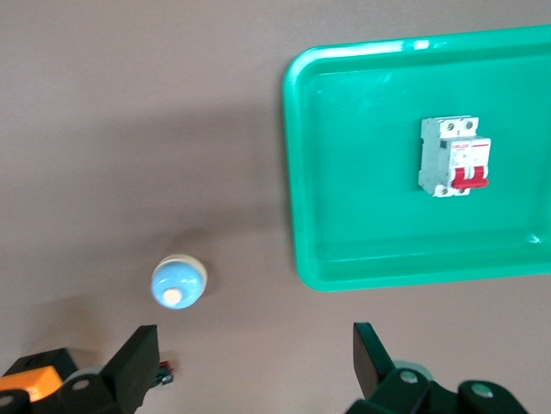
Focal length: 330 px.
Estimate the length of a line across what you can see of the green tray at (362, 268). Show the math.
Actual size ≈ 26.7 cm
Opposite edges: (414, 38), (434, 283)
Apparent size = √((434 - 414)² + (283 - 38)²) = 246 px
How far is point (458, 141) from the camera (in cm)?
29.9
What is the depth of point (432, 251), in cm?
40.6
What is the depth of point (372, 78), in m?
0.337
